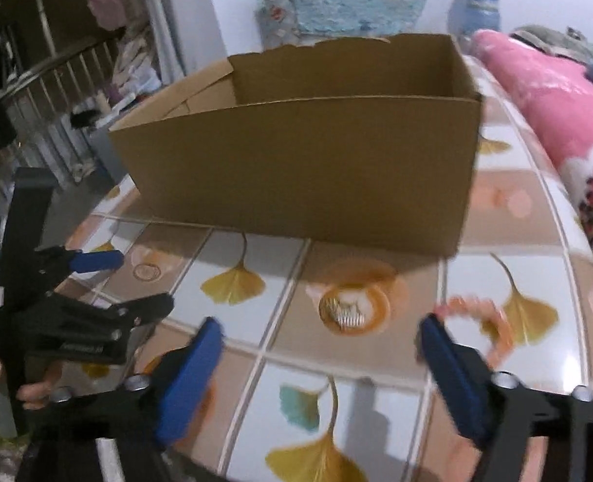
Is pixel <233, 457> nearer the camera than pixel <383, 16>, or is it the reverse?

pixel <233, 457>

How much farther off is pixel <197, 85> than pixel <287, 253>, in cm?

9.5

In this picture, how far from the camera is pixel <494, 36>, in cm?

54.4

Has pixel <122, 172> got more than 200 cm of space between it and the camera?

No

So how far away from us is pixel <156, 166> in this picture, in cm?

23.1

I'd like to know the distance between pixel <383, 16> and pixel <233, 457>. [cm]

223.0

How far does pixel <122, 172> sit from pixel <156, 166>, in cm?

148.5

